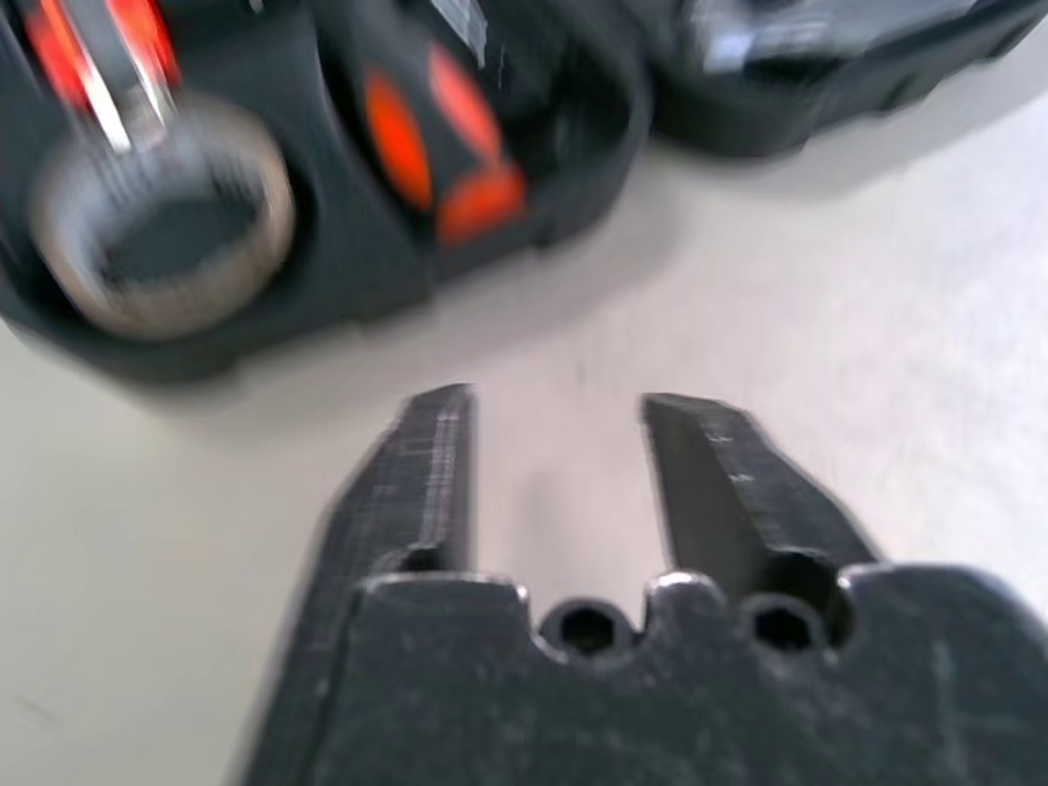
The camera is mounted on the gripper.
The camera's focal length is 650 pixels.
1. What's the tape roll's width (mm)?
51
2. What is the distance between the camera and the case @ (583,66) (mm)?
158
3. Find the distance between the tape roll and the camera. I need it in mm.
144
